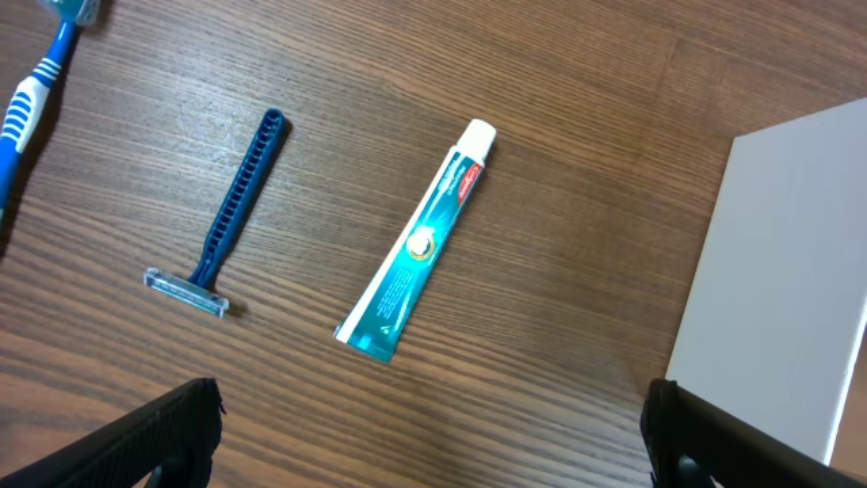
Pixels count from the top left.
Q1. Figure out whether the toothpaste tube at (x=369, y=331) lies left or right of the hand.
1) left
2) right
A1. 1) left

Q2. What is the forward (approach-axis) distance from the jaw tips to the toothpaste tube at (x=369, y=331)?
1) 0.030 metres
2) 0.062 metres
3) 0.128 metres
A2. 3) 0.128 metres

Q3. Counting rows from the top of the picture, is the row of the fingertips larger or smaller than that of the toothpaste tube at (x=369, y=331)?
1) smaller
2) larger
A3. 2) larger

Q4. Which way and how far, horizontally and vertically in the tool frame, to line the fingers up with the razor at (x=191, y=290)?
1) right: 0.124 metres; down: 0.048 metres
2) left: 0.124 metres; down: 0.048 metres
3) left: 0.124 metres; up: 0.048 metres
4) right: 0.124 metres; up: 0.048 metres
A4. 2) left: 0.124 metres; down: 0.048 metres

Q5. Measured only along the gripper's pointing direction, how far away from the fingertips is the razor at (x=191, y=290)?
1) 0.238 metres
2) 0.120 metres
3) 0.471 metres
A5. 2) 0.120 metres

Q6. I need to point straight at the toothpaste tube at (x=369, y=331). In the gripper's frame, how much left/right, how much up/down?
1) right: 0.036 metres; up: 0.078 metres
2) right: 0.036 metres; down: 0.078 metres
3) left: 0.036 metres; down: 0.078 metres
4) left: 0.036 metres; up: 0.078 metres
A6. 3) left: 0.036 metres; down: 0.078 metres

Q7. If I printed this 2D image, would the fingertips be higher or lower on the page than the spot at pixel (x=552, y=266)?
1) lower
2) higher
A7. 1) lower

